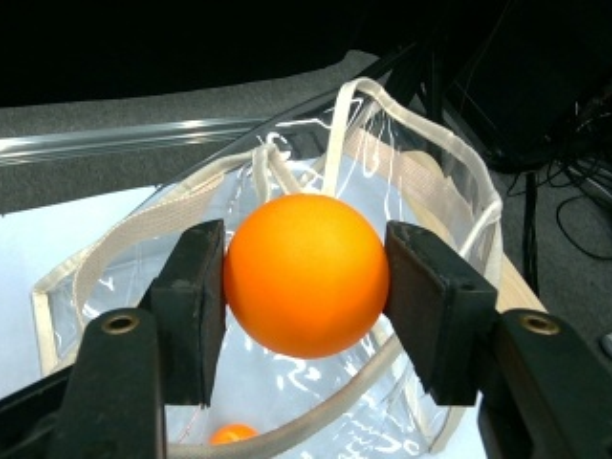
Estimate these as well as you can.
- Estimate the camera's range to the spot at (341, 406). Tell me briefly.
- The camera sees the spot at (341, 406) at a depth of 112 millimeters.
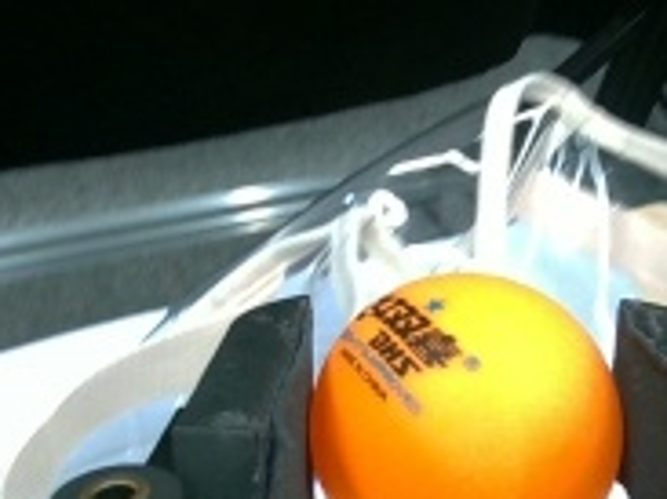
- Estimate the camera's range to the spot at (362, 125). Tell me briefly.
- The camera sees the spot at (362, 125) at a depth of 1477 millimeters.
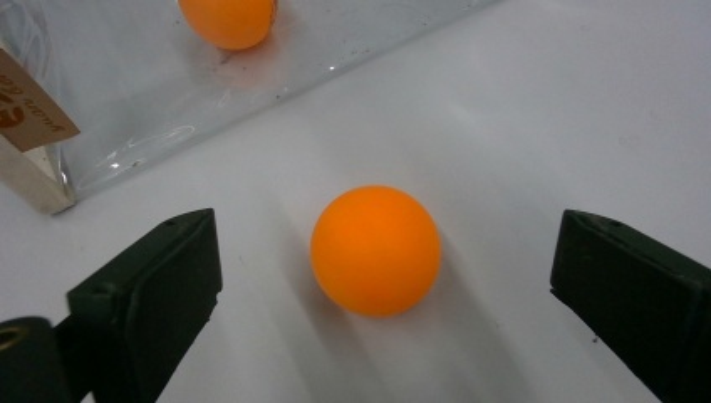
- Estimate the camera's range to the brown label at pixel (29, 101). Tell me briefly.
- The camera sees the brown label at pixel (29, 101) at a depth of 108 millimeters.
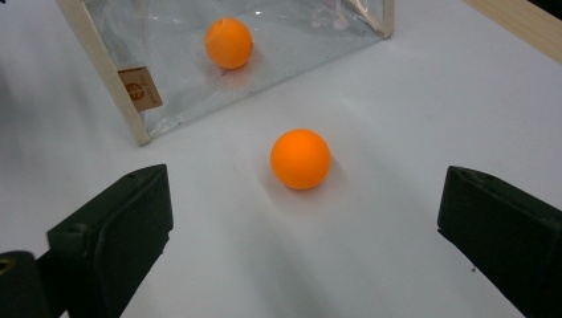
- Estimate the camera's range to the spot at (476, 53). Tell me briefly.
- The camera sees the spot at (476, 53) at a depth of 266 millimeters.
